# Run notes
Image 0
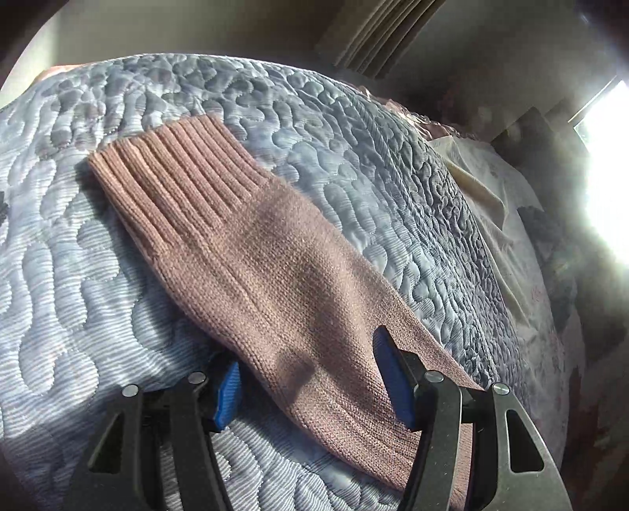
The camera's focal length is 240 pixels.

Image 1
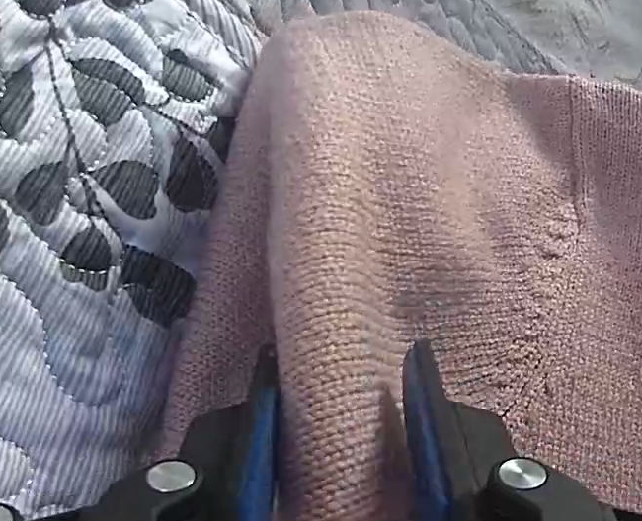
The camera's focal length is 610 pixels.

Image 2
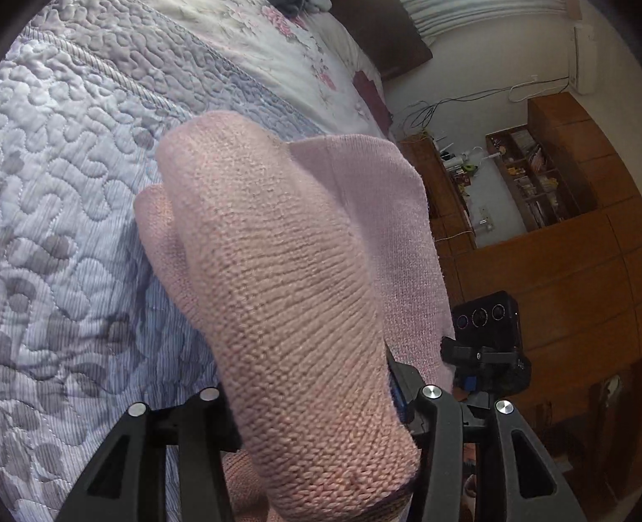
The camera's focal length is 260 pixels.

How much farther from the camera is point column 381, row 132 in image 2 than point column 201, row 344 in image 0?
1.003 m
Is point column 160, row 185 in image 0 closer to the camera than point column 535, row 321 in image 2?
yes
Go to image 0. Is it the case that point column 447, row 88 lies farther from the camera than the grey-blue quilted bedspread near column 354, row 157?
yes
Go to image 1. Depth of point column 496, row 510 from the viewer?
around 0.077 m
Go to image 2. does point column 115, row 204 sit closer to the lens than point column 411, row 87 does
yes
